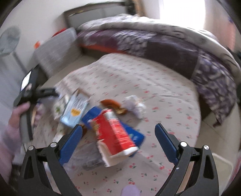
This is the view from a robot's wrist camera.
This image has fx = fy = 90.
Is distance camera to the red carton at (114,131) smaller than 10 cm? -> no
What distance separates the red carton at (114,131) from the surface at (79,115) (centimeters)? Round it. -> Around 14 cm, point to point.
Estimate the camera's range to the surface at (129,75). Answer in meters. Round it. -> The surface at (129,75) sits about 0.33 m away.
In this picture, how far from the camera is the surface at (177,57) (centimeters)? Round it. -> The camera is 32 cm from the surface at (177,57).
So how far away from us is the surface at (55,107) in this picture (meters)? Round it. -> It's 0.28 m away.
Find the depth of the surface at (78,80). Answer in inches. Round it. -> Depth: 15 in.
